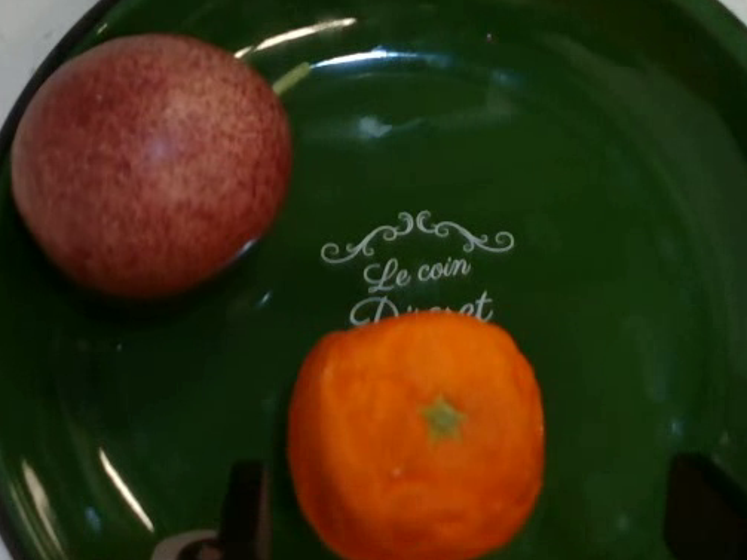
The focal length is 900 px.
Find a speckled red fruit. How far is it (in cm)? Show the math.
Pixel: (153, 143)
Endpoints: (44, 252), (253, 71)
Apparent span = √((253 - 44)² + (252 - 71)²) = 276 px
Real span ≈ 6.5 cm
Distance = focal length × real span / apparent span = 900 × 6.5 / 276 = 21.2 cm
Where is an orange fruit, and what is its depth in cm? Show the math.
Pixel: (418, 424)
Endpoints: (288, 440), (542, 440)
Apparent span = 542 - 288 = 254 px
Real span ≈ 5.8 cm
Distance = focal length × real span / apparent span = 900 × 5.8 / 254 = 20.6 cm
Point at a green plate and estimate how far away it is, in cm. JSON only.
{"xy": [539, 143], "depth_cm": 26.0}
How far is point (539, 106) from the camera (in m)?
0.262
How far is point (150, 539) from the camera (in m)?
0.228
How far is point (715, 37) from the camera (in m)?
0.241
